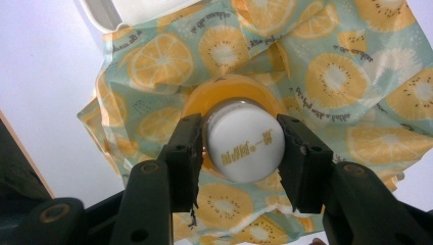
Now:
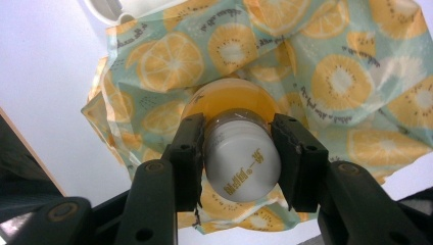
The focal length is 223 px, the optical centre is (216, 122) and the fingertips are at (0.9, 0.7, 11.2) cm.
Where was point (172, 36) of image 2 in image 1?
[162, 36]
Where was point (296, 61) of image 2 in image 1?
[289, 63]
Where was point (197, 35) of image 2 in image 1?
[187, 36]
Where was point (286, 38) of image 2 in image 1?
[276, 39]
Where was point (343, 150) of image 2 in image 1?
[343, 148]
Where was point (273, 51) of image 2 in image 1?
[265, 54]
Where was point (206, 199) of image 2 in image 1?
[201, 206]
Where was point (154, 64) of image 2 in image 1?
[144, 62]
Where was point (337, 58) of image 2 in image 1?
[329, 56]
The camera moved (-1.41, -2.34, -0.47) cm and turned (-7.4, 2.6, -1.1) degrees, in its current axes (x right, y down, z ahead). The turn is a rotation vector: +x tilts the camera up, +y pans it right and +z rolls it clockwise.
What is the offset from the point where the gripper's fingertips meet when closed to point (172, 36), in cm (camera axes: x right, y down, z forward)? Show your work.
Same point in image 1: (162, 36)
Lens distortion: small
Corrected for the turn = (162, 36) rotated by (7.4, -2.6, 1.1) degrees = (149, -2)
Shift in y = -2 - 36 = -38 px
Pixels from centre = -2 - 122 = -124 px
Depth = (focal length · move down - pixels from centre · move ahead) / shift = (223 · (-2.34) - (-124) · (-0.47)) / (-38) = (-521.82 - 58.28) / (-38) = -580.1 / (-38) = 15.3 cm
Right of the camera = (x - centre x) · depth / focal length = (172 - 216) · 15.3 / 223 = -3.0 cm
Down from the camera = (y - centre y) · depth / focal length = (36 - 122) · 15.3 / 223 = -5.9 cm
From the fingertips = (right, down, depth) - fingertips = (-3.0, -5.9, 15.3) - (0.9, 0.7, 11.2) = (-3.9, -6.6, 4.1) cm
Between the fingers? no
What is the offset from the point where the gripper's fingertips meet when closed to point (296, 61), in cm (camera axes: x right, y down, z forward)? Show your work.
Same point in image 1: (289, 63)
Lens distortion: small
Corrected for the turn = (289, 63) rotated by (7.4, -2.6, 1.1) degrees = (282, 33)
Shift in y = 33 - 61 = -28 px
Pixels from centre = 33 - 122 = -89 px
Depth = (focal length · move down - pixels from centre · move ahead) / shift = (223 · (-2.34) - (-89) · (-0.47)) / (-28) = (-521.82 - 41.83) / (-28) = -563.65 / (-28) = 20.1 cm
Right of the camera = (x - centre x) · depth / focal length = (296 - 216) · 20.1 / 223 = 7.2 cm
Down from the camera = (y - centre y) · depth / focal length = (61 - 122) · 20.1 / 223 = -5.5 cm
From the fingertips = (right, down, depth) - fingertips = (7.2, -5.5, 20.1) - (0.9, 0.7, 11.2) = (6.3, -6.2, 8.9) cm
Between the fingers? no
